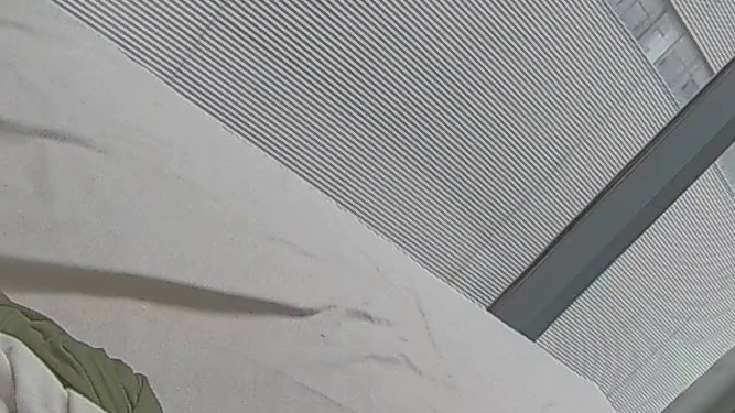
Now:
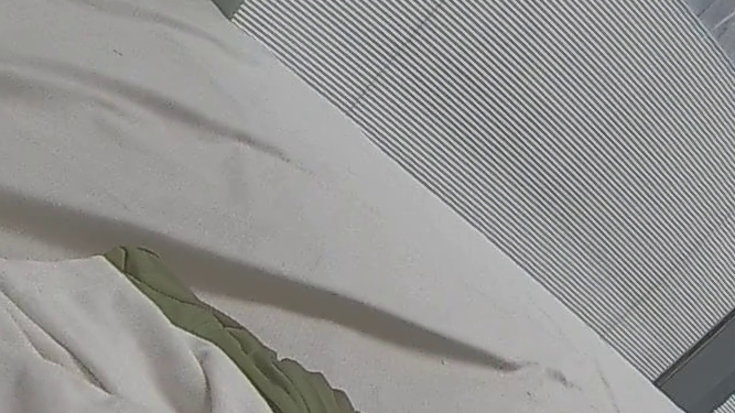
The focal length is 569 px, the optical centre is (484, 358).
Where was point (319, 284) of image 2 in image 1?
[114, 267]
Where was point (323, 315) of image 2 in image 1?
[120, 293]
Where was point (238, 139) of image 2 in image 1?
[44, 136]
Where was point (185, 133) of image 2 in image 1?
out of view
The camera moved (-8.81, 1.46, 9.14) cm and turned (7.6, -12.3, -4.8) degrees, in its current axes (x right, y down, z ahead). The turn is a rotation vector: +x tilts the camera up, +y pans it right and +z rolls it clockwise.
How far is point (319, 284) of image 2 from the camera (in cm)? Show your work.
In image 1: (114, 267)
Lens distortion: too large to triangulate
Depth ≈ 38.4 cm
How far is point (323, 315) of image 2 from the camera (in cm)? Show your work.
In image 1: (120, 293)
Lens distortion: too large to triangulate
Depth ≈ 38.1 cm
